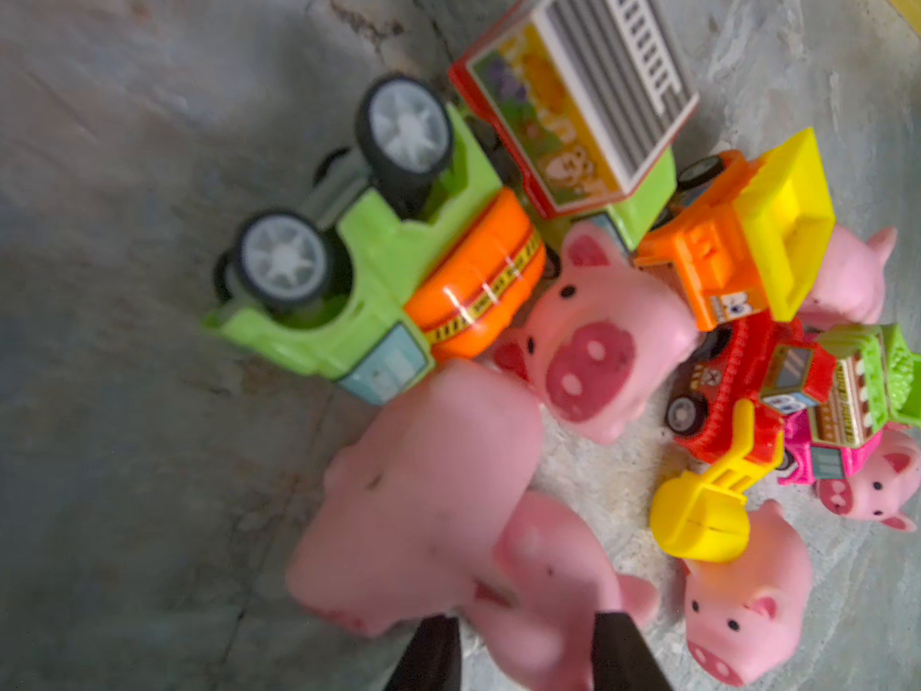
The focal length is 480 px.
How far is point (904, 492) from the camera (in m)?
0.182
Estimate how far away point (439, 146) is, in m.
0.066
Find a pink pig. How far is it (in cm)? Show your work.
Location: (750, 594)
Opposite edges: (687, 644), (809, 557)
Span in pixels = √((809 − 687)² + (644 − 557)²) = 150 px
Physical span ≈ 4.3 cm
Distance from the camera = focal length × physical span / span in pixels = 480 × 4.3 / 150 = 13.8 cm
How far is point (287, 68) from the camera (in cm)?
8.2
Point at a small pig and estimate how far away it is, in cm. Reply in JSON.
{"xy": [874, 492], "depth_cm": 18.0}
